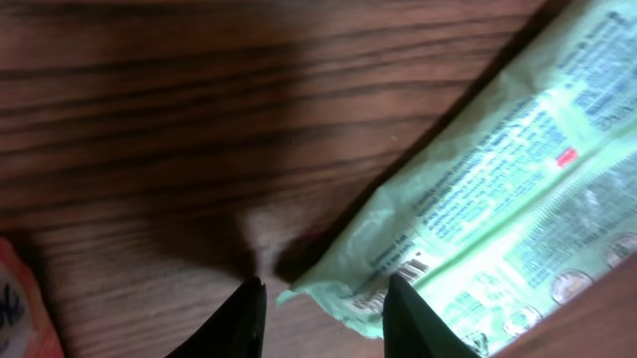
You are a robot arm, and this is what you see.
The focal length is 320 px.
<question>Need the left-right offset of the green wipes pack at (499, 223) wrt the fingertips.</question>
<answer>Probably 5.2 cm to the right.</answer>
<question>Robot, how far forward along the tool axis is the green wipes pack from your fingertips?</question>
<answer>Still 0.7 cm.</answer>
